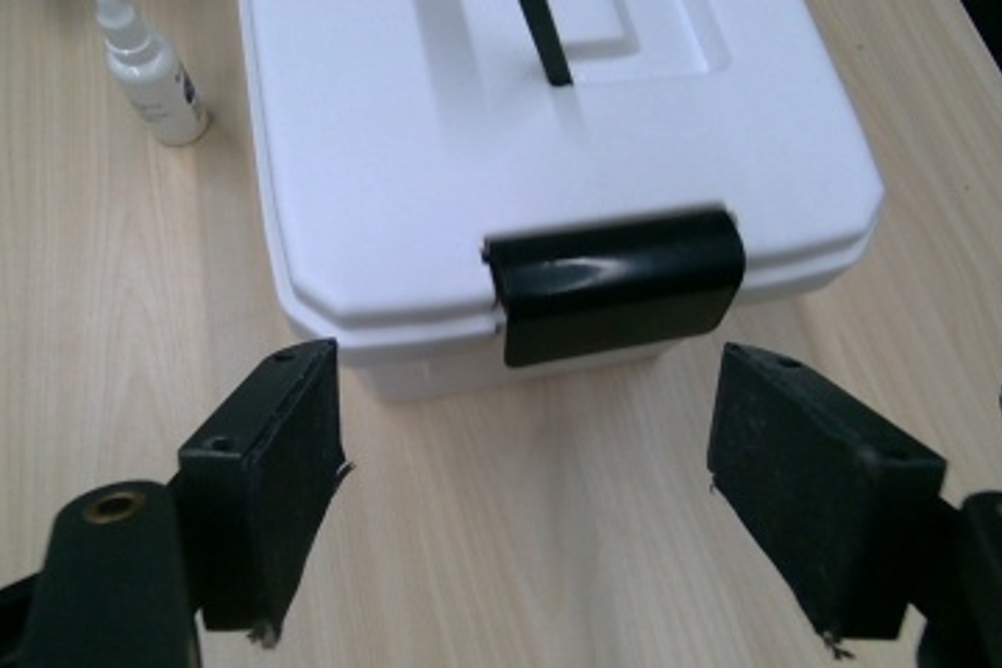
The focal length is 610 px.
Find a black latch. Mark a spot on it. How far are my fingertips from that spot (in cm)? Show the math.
Where the fingertips would meet: at (514, 369), depth ≈ 11.2 cm
Black latch: at (616, 285), depth ≈ 15.4 cm
Ahead = object depth - fingertip depth = 15.4 - 11.2 = 4.2 cm
Right of the fingertips ≈ 2.9 cm
Down from the fingertips ≈ -1.9 cm
Straight-line distance = √(ahead² + right² + down²) = √(4.2² + 2.9² + (-1.9)²) = 5.4 cm
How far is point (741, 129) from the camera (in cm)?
17.7
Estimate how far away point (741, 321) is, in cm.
31.9
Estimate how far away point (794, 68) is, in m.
0.187
